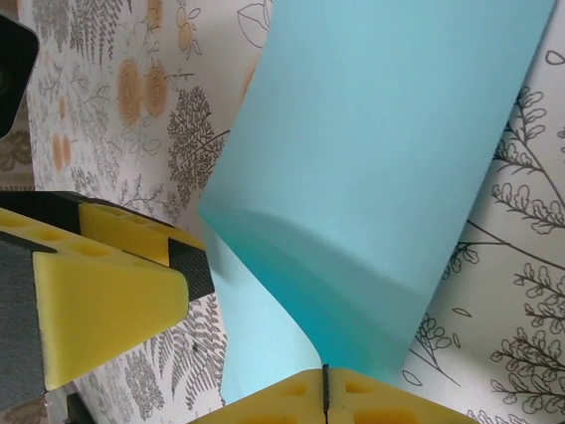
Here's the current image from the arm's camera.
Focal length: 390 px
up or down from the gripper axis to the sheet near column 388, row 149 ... up
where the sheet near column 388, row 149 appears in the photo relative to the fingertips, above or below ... above
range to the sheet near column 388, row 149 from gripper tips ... 2.5 in
